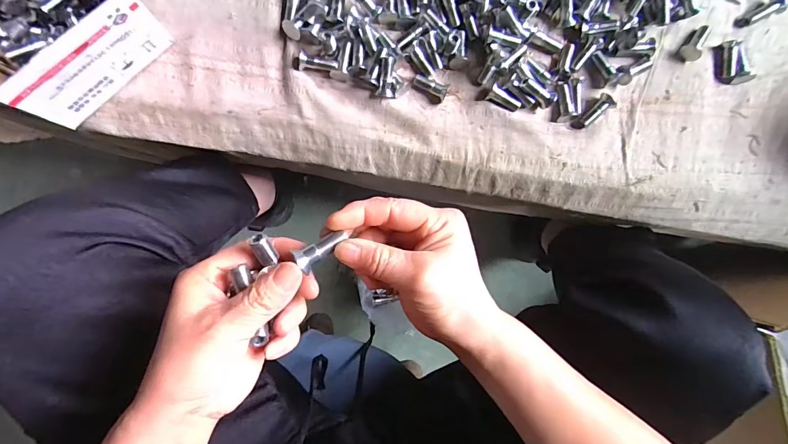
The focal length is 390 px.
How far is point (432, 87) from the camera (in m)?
0.37
